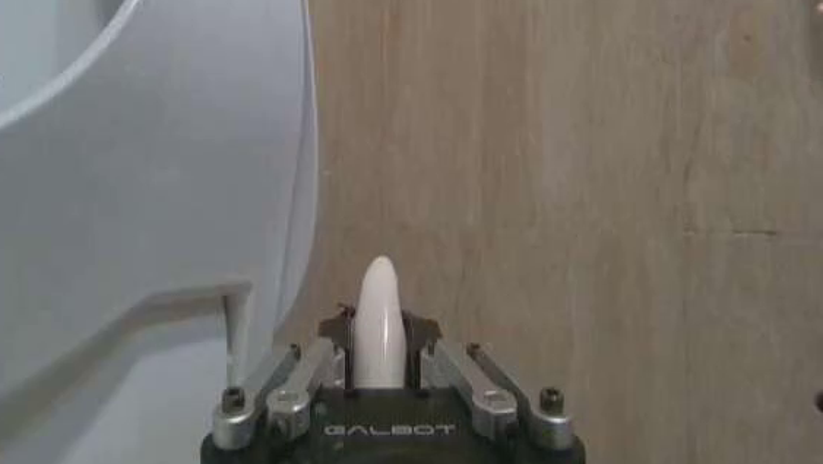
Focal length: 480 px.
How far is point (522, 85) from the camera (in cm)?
47.2
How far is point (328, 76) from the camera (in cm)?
61.0
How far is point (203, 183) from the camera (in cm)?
20.6
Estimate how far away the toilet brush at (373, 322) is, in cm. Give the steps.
Real size ≈ 1.9 cm
Opposite edges: (354, 322), (402, 322)
Apparent size = 402 - 354 = 48 px
Distance from the camera = focal length * real size / apparent size = 480 * 1.9 / 48 = 19.0 cm
